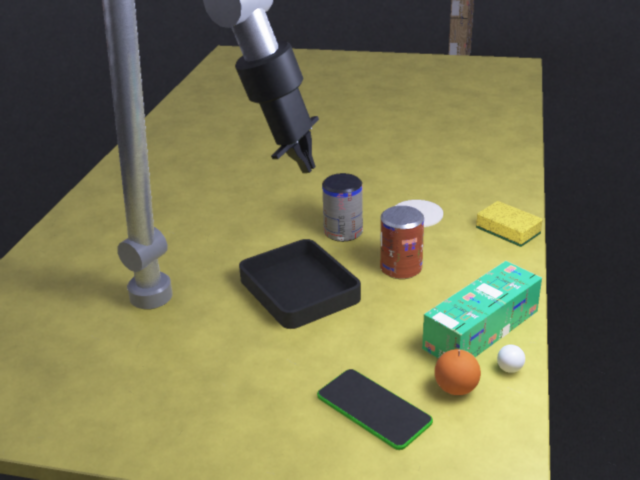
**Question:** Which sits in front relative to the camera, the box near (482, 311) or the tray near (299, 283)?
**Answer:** The box

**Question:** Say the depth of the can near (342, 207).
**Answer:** 56.8 in

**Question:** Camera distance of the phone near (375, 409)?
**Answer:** 43.3 in

